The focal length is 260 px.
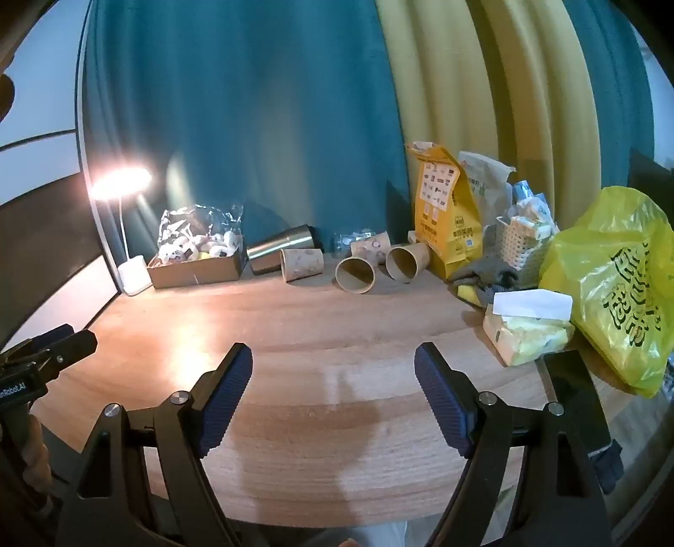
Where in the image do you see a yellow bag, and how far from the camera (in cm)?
(447, 219), 42.0 cm

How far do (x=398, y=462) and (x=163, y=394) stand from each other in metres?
0.313

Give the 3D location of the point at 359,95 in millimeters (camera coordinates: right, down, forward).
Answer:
(55, -407, 479)

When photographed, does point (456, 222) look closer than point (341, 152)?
Yes

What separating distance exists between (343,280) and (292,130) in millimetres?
357

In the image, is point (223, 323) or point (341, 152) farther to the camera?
point (341, 152)

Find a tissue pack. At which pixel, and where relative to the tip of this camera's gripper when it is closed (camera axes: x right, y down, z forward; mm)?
(527, 333), offset (241, 34, 127)

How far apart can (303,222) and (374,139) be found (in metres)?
0.268

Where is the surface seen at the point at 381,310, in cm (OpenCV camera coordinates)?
(7.8, 5.6, 42.4)

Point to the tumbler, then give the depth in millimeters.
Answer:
(277, 246), 559 millimeters

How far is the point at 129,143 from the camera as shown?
450 mm

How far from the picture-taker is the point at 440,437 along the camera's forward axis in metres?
0.215

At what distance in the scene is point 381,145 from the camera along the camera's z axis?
54.8 centimetres

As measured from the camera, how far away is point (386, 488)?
17.7cm

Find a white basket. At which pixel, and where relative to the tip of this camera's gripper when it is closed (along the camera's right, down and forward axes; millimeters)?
[522,244], offset (318, -91, 225)

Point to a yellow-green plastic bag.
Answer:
[615, 290]

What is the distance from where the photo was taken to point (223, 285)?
55.1 cm

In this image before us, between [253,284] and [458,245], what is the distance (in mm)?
423

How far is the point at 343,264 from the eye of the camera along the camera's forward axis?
0.503 m

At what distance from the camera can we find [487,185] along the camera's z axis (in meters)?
0.431

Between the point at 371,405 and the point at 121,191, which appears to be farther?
the point at 121,191

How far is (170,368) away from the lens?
1.070 feet
